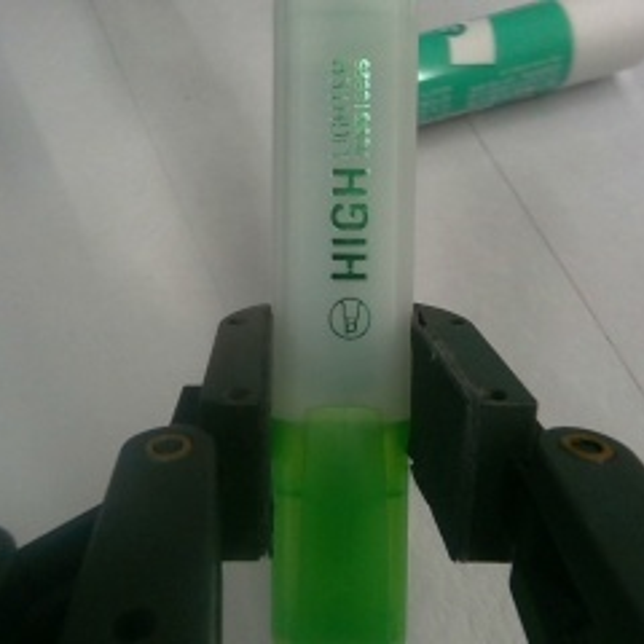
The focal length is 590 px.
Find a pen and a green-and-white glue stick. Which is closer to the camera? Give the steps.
Pen: at (342, 38), depth ≈ 8.2 cm
Green-and-white glue stick: at (543, 46), depth ≈ 15.9 cm
Depths: 8.2 < 15.9
Closer to the camera: pen
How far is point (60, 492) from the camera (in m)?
0.15
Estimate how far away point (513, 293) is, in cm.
16.3
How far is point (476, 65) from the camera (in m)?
0.16
